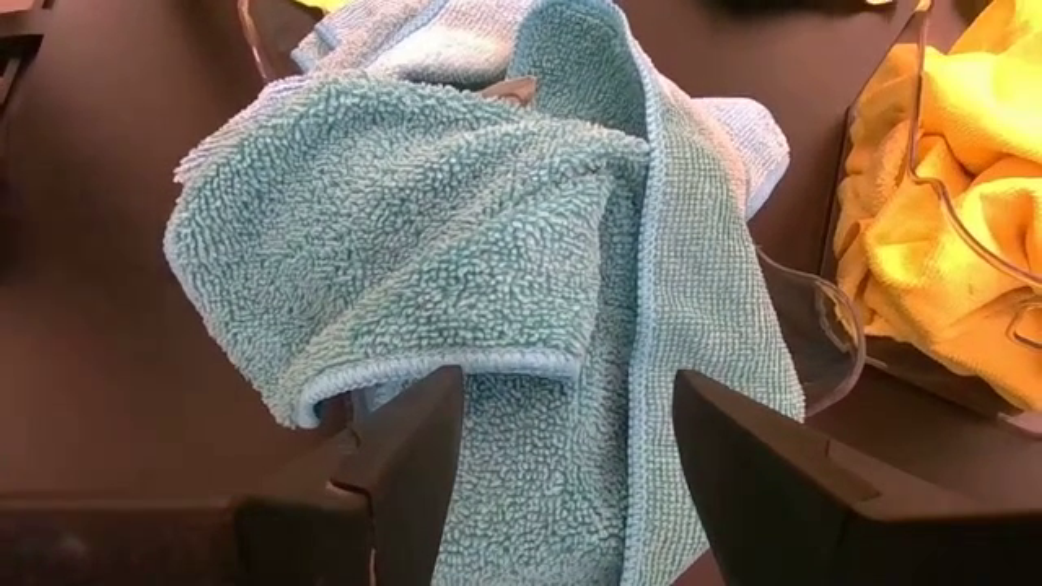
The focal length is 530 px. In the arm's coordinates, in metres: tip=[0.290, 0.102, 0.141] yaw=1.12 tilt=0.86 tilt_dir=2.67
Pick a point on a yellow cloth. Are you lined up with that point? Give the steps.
Yellow cloth: pixel (938, 301)
Spot straight below the gripper: (559, 427)
Error right in the image: about 0.197 m
Error up in the image: about 0.085 m
Image right, in the arm's axes = (cos(yaw), sin(yaw)) = (cos(1.12), sin(1.12)) = (0.436, 0.900)
Image up, in the arm's axes = (-sin(yaw), cos(yaw)) = (-0.900, 0.436)
Move = error right * image right + error up * image up = 0.197 * (0.436, 0.900) + 0.085 * (-0.900, 0.436) = (0.009, 0.214) m
Goal = tip + move = (0.290, 0.102) + (0.009, 0.214) = (0.299, 0.316) m
Length of the move = sqrt(0.009^2 + 0.214^2) = 0.214 m
Lined up (within 0.02 m)? 0.214 >= 0.02, so no
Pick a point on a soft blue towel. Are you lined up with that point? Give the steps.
Soft blue towel: pixel (420, 227)
Spot straight below the gripper: (559, 427)
Error right in the image: about -0.038 m
Error up in the image: about 0.048 m
Image right, in the arm's axes = (cos(yaw), sin(yaw)) = (cos(1.12), sin(1.12)) = (0.436, 0.900)
Image up, in the arm's axes = (-sin(yaw), cos(yaw)) = (-0.900, 0.436)
Move = error right * image right + error up * image up = -0.038 * (0.436, 0.900) + 0.048 * (-0.900, 0.436) = (-0.060, -0.013) m
Goal = tip + move = (0.290, 0.102) + (-0.060, -0.013) = (0.230, 0.089) m
Length of the move = sqrt((-0.060)^2 + (-0.013)^2) = 0.061 m
Lined up (within 0.02 m)? 0.061 >= 0.02, so no
